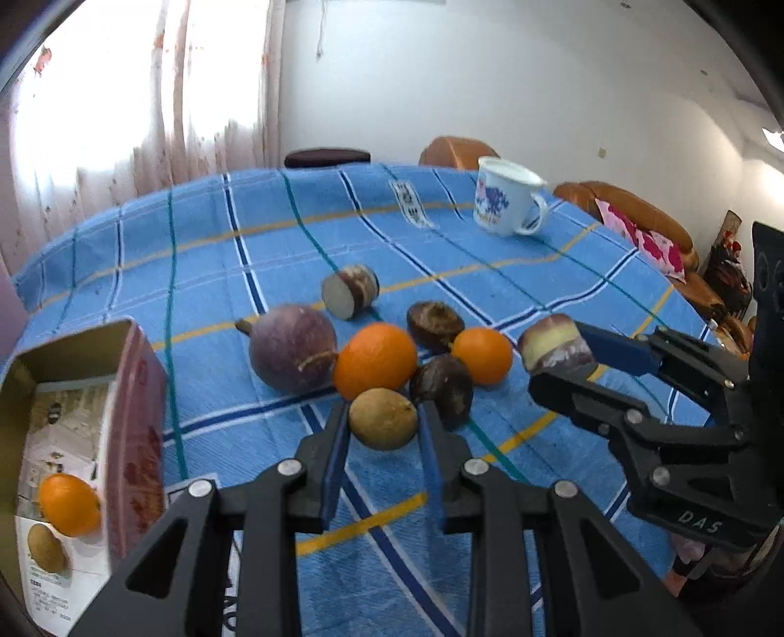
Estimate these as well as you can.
* **the yellow-brown round fruit seen at (382, 416) physical width:** 1.0 inches
* **the small brown fruit seen at (442, 381) depth from viewpoint:** 5.8 inches
